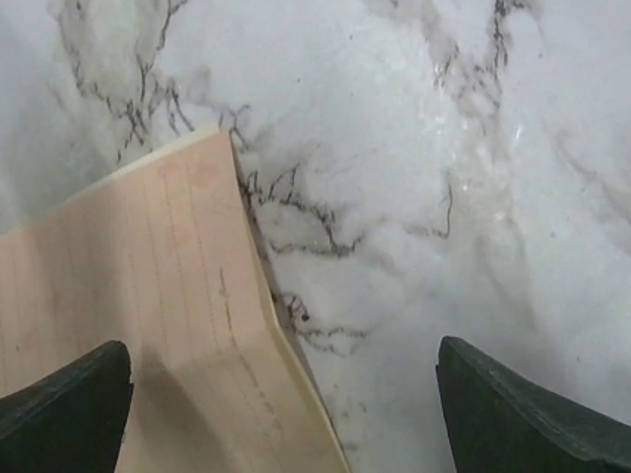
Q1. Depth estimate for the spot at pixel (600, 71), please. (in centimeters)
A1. about 15.0 cm

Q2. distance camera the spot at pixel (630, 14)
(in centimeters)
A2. about 15.0 cm

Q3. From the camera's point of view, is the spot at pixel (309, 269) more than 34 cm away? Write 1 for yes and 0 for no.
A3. 0

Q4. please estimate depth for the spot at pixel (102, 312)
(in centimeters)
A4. about 18.5 cm

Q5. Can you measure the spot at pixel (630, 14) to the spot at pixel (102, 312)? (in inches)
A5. about 6.8 in

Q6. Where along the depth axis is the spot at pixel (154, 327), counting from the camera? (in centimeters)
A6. about 17.8 cm

